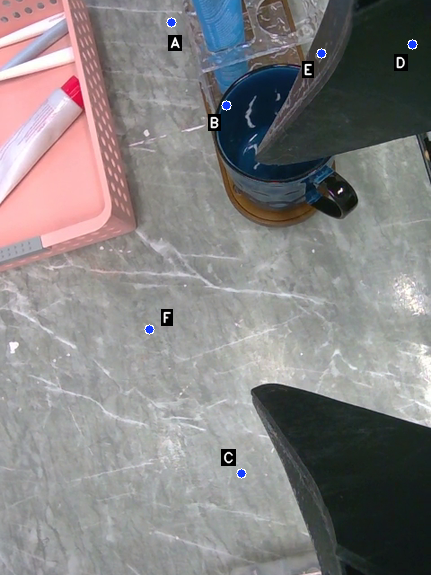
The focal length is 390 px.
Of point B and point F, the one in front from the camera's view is point B.
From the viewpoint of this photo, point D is 6.4 cm away.
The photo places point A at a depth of 39.6 cm.
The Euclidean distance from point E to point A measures 39.9 cm.
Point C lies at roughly 36.0 cm from the camera.
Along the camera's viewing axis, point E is 8.1 cm out.
